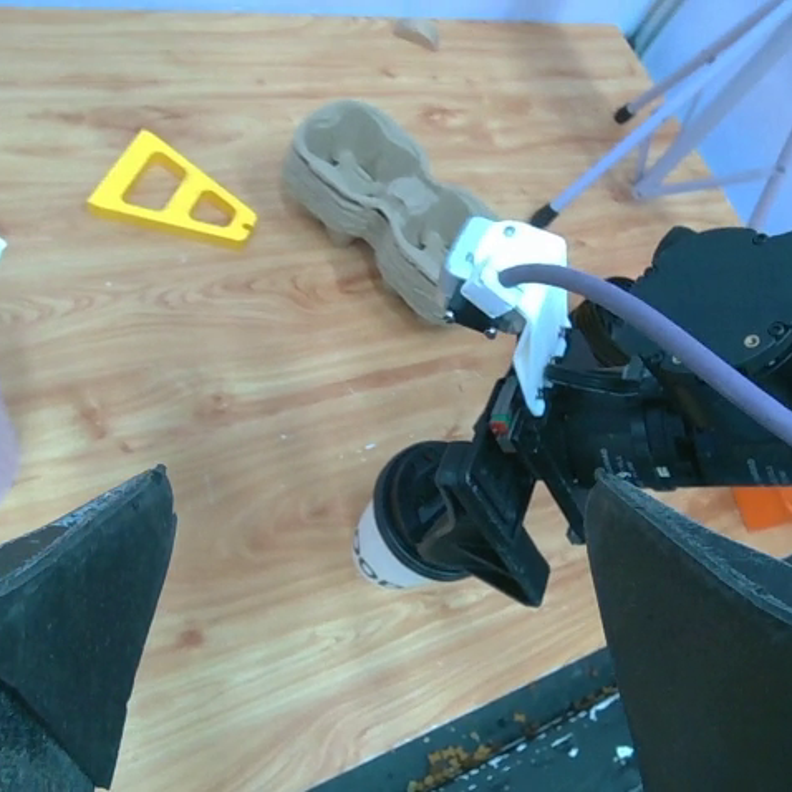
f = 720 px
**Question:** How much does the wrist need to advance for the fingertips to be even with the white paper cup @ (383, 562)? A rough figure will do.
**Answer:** Around 128mm to go.

